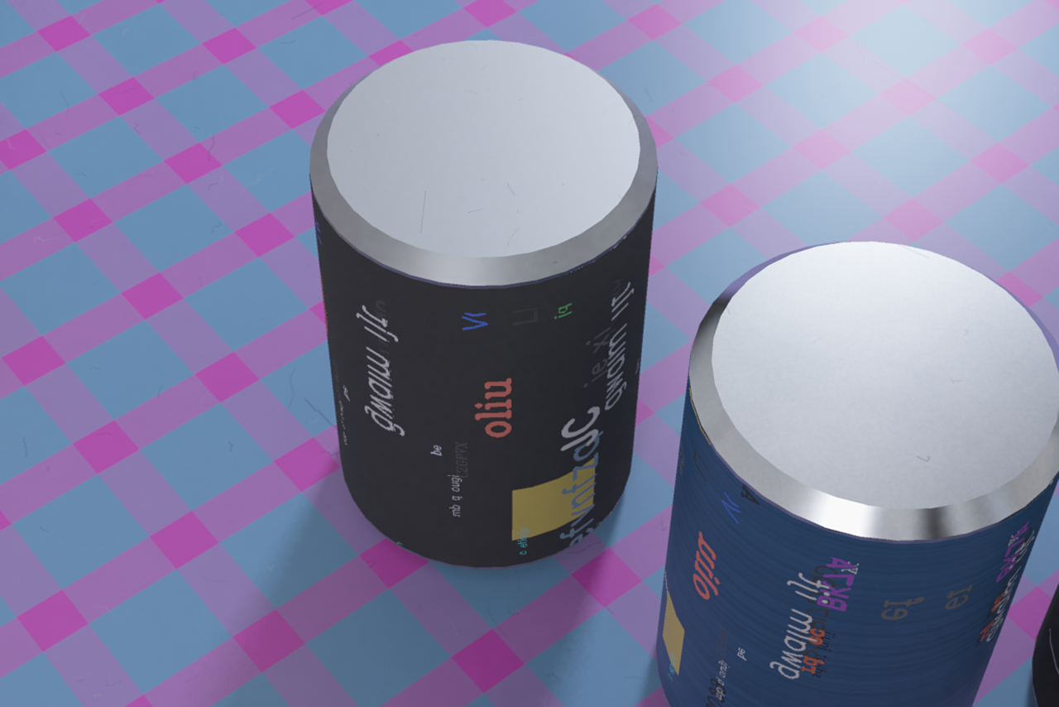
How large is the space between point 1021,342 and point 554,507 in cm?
12.4

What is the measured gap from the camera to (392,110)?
403 millimetres

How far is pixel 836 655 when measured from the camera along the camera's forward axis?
36.9 centimetres

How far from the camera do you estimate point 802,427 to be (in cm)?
34.8

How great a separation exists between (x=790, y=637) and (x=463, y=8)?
0.288 metres

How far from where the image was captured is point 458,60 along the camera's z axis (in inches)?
16.28

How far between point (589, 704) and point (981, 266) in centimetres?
17.9

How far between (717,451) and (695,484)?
0.019 meters

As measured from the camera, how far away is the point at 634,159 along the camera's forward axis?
1.292 feet

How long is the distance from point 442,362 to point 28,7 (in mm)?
266

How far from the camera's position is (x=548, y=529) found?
44.7 cm

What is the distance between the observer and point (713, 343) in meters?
0.361

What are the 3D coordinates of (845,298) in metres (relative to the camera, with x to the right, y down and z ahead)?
(0.062, -0.011, 0.369)

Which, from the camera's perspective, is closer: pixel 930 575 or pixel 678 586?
pixel 930 575

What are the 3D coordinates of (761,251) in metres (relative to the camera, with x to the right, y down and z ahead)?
(0.065, -0.029, 0.528)

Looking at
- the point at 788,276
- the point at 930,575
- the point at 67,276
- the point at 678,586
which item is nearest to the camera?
the point at 930,575

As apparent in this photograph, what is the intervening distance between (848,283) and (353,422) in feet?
0.411

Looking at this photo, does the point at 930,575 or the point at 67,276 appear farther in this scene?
the point at 67,276

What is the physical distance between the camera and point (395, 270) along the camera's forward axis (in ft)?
1.243

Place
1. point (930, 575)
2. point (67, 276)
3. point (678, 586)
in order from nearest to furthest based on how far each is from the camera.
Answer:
point (930, 575) < point (678, 586) < point (67, 276)

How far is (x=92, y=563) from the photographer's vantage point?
45.9cm

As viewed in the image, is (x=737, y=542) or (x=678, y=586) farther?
(x=678, y=586)

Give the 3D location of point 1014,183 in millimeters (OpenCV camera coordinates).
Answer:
(141, -49, 547)
